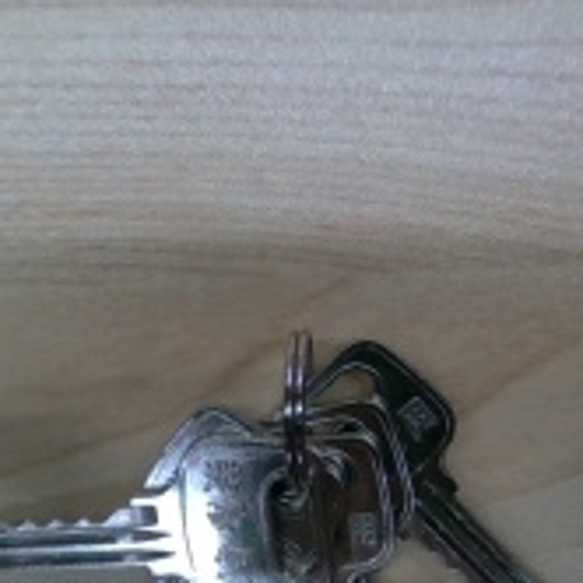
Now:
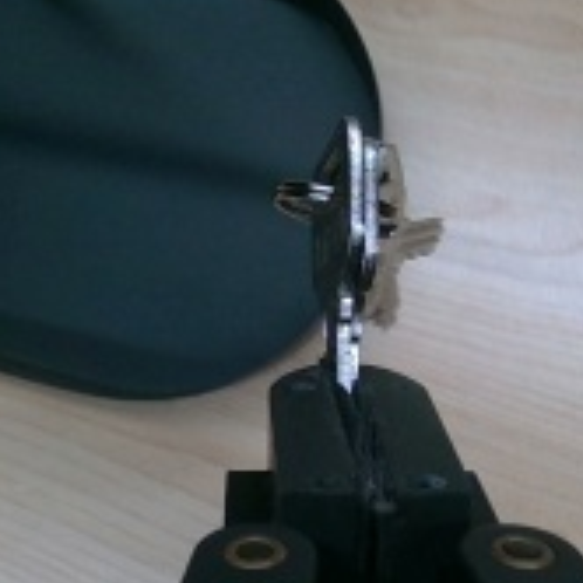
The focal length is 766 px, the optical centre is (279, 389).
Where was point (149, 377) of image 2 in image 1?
out of view
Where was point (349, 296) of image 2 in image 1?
moved
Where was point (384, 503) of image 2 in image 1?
on the gripper
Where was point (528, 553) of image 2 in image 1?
on the gripper
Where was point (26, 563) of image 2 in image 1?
out of view
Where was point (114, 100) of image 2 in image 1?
out of view
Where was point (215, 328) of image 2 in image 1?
out of view
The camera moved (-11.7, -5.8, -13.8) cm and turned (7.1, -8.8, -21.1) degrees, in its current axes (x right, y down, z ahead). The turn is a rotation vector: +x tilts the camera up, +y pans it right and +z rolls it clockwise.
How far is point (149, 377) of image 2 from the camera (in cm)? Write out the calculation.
In image 1: out of view, so can't triangulate
Depth by eye ≈ 26.1 cm
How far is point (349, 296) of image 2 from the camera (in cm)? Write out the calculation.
In image 1: it moved, so can't triangulate
Depth by eye ≈ 9.7 cm
